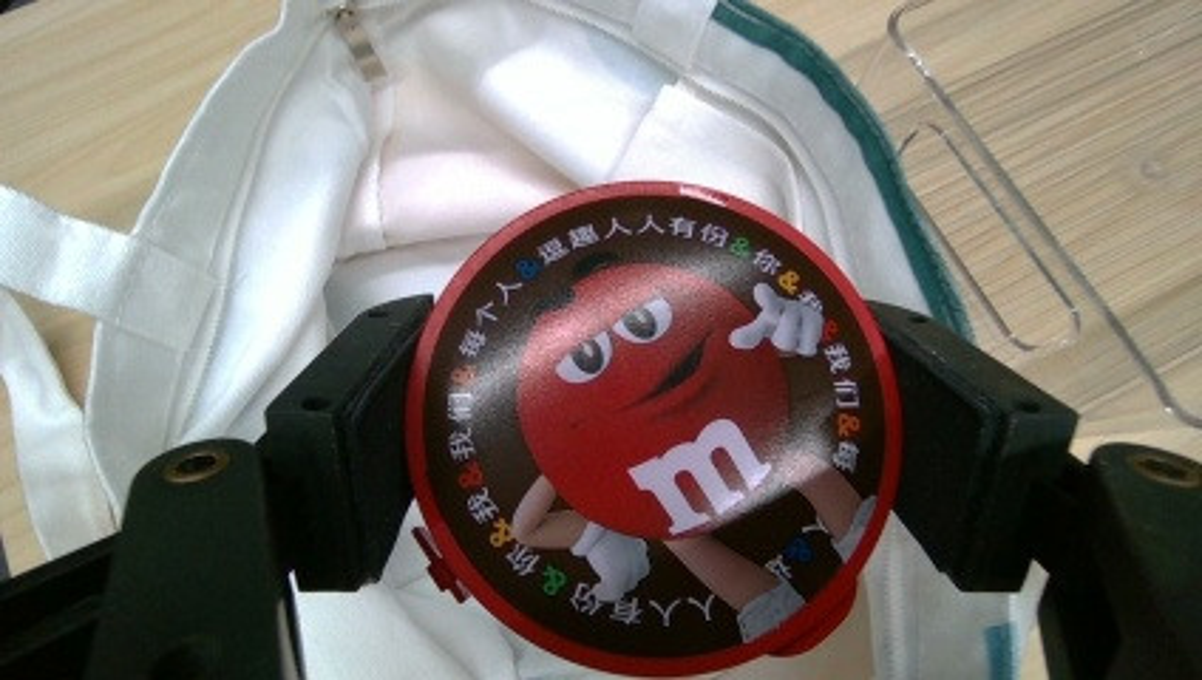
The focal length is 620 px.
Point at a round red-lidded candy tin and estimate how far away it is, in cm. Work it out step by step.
Location: (653, 417)
Edge pixels: (409, 427), (900, 427)
Size in the image = 900 - 409 = 491 px
Real size ~ 5.7 cm
Distance from the camera = focal length * real size / size in the image = 620 * 5.7 / 491 = 7.2 cm
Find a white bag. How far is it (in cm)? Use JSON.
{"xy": [406, 117], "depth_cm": 26.2}
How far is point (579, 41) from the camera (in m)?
0.226
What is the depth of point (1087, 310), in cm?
25.7
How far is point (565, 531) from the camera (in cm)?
6.7
